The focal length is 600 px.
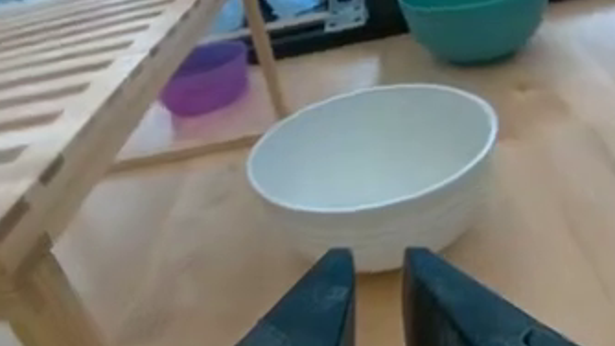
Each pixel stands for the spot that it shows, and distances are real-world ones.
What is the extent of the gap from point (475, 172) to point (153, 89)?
159 millimetres

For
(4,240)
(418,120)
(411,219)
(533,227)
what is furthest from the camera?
(418,120)

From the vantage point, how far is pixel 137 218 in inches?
19.29

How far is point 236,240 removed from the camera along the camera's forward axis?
1.399ft

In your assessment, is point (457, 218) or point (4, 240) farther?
point (457, 218)

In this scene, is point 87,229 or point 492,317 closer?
point 492,317

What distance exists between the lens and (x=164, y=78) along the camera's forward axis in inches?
10.94

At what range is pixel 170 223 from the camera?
47.1cm

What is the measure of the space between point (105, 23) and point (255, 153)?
0.115m

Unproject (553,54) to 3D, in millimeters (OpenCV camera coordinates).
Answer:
(237, -114, 565)

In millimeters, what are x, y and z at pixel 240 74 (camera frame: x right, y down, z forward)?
(-73, -108, 662)

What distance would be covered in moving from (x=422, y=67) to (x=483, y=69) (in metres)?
0.068

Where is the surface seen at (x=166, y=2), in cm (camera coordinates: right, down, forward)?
(-8.3, -10.0, 35.6)

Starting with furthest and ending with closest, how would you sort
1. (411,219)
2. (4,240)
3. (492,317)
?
1. (411,219)
2. (4,240)
3. (492,317)

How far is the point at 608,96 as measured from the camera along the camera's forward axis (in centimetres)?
46.8

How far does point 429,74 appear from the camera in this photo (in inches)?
23.40

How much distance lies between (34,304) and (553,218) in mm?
296

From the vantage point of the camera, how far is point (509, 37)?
0.557 meters

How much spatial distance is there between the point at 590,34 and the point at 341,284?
589mm

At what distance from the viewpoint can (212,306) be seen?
370 millimetres

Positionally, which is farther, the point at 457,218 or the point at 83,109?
the point at 457,218

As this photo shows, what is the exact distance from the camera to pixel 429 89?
0.388m

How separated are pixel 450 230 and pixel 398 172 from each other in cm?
9.6
